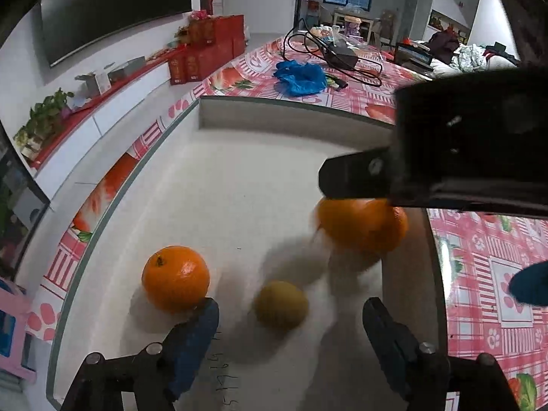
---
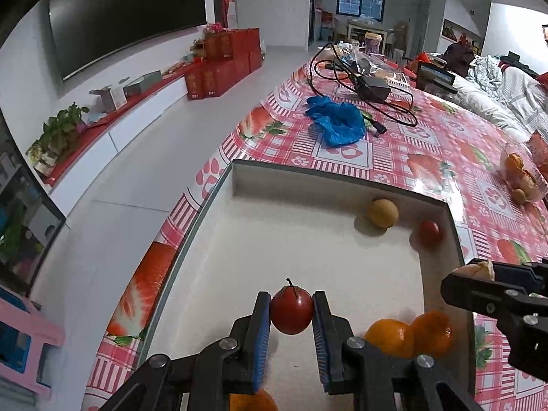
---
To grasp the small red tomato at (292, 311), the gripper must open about 23 millimeters.
